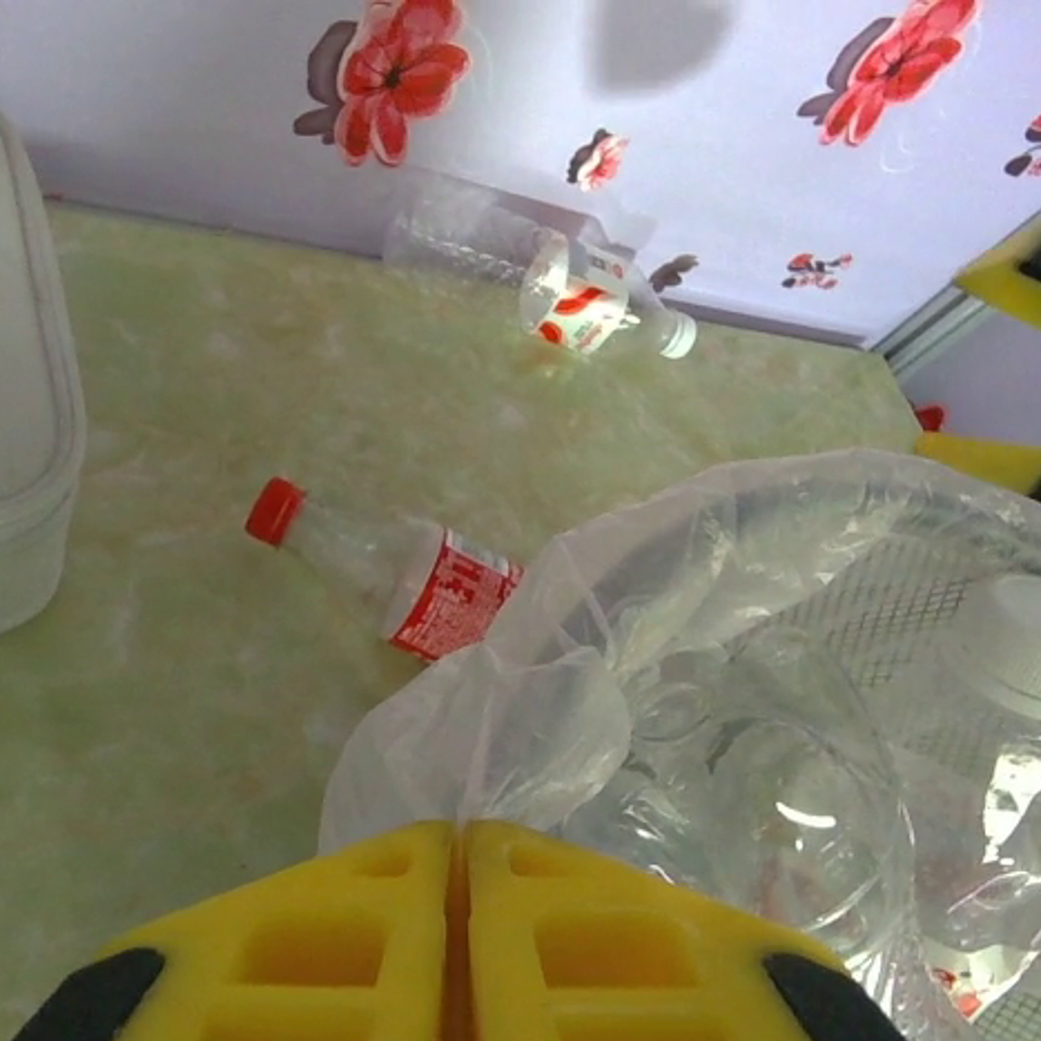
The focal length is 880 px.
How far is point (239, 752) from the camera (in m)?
0.379
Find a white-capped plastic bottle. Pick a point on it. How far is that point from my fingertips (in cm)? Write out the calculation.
Where the fingertips would meet: pixel (460, 808), depth ≈ 9.5 cm
White-capped plastic bottle: pixel (977, 714), depth ≈ 19.4 cm
Forward = object depth − fingertip depth = 19.4 − 9.5 = 9.9 cm
Right of the fingertips ≈ 11.6 cm
Down from the fingertips ≈ 1.0 cm
Distance = √(forward² + right² + down²) = √(9.9² + 11.6² + 1.0²) = 15.3 cm
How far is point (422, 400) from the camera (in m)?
0.534
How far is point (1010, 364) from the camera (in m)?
0.790
